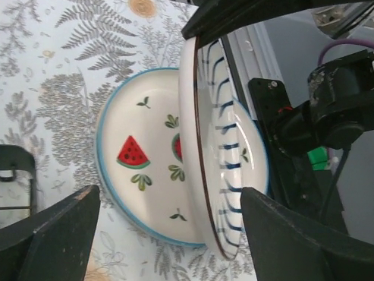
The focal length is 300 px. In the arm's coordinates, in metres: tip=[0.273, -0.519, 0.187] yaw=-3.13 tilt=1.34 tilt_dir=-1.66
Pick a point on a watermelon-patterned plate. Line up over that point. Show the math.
Watermelon-patterned plate: at (141, 169)
Spot straight below the gripper: (102, 241)
Gap right in the picture ~ 0.030 m
Gap up in the picture ~ 0.073 m
Picture right, in the arm's axes = (cos(yaw), sin(yaw)) = (cos(-3.13), sin(-3.13)) = (-1.000, -0.012)
Picture up, in the arm's axes = (-sin(yaw), cos(yaw)) = (0.012, -1.000)
Move = gap right * picture right + gap up * picture up = 0.030 * (-1.000, -0.012) + 0.073 * (0.012, -1.000) = (-0.029, -0.073) m
Goal = tip + move = (0.273, -0.519) + (-0.029, -0.073) = (0.244, -0.592) m
Distance to move = sqrt((-0.029)**2 + (-0.073)**2) = 0.079 m
Lined up before moving (within 0.02 m)? 0.079 >= 0.02, so no
